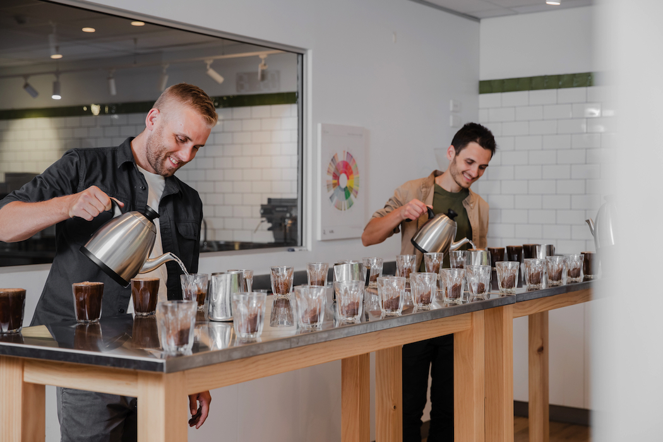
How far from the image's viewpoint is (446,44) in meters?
4.80

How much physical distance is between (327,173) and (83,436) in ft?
7.80

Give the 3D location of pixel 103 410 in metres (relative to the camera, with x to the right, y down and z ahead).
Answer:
(-0.60, 0.50, 1.69)

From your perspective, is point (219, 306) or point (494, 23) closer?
point (219, 306)

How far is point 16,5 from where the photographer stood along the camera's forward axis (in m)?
2.57

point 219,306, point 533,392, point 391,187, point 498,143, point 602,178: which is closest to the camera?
point 602,178

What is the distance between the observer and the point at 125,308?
6.40ft

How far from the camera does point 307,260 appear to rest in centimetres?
376

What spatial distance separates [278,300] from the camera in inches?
75.9

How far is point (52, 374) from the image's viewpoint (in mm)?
1349

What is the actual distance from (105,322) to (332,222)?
2358mm

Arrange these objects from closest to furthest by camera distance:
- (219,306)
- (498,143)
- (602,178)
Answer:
(602,178) < (219,306) < (498,143)

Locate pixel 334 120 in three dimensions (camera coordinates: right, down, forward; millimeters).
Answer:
(17, -603, 3881)

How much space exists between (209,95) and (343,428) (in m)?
1.97

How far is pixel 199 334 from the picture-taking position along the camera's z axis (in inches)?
56.1

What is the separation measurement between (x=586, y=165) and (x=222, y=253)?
2918 mm

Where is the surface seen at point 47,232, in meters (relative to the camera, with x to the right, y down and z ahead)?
(-1.19, 0.05, 2.70)

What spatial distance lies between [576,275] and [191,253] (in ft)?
4.83

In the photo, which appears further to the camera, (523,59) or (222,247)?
(523,59)

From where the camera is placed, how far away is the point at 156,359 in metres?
1.15

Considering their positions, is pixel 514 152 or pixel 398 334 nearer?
pixel 398 334

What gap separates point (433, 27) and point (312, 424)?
2937 millimetres

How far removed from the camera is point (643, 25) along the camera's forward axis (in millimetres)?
546
